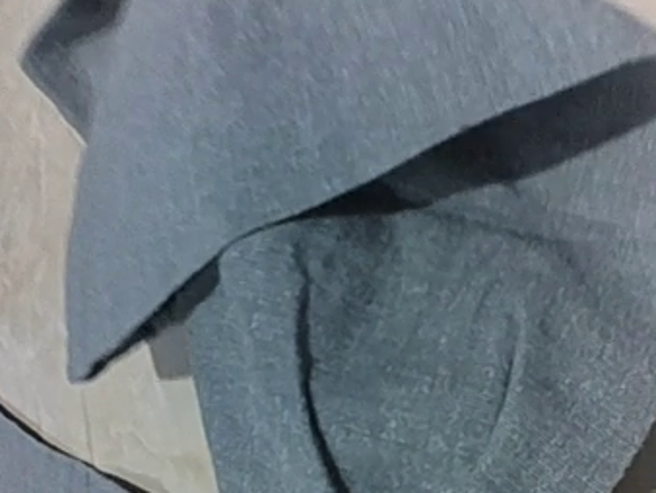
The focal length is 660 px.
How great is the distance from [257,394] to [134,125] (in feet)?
0.224

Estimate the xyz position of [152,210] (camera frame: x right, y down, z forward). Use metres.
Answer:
(-0.040, -0.009, 0.149)

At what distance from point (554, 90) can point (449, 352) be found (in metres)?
0.049

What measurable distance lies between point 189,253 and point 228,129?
0.029m

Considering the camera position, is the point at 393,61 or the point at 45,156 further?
the point at 45,156

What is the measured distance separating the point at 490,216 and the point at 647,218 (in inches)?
1.12

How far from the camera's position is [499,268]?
4.39 inches

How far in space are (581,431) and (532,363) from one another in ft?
0.045

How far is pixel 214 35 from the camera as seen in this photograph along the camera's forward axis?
0.133 metres

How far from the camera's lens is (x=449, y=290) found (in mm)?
117

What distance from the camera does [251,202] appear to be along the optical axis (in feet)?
0.438

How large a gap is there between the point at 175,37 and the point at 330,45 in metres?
0.039

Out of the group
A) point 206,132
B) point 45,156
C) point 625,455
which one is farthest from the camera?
point 45,156

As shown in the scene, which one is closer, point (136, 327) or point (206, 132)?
point (206, 132)

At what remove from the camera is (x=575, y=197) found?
105 millimetres

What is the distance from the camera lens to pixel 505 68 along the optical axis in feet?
0.345

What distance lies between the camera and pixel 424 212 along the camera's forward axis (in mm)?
122

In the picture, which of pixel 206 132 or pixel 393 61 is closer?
pixel 393 61

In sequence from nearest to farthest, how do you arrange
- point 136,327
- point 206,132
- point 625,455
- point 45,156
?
point 625,455 < point 206,132 < point 136,327 < point 45,156

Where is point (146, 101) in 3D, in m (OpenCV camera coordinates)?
(-0.041, -0.033, 0.146)

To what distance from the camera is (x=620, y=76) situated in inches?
3.84

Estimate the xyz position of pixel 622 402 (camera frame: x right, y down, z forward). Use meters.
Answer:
(0.046, 0.024, 0.094)

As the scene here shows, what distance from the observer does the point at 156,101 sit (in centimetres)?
14.4
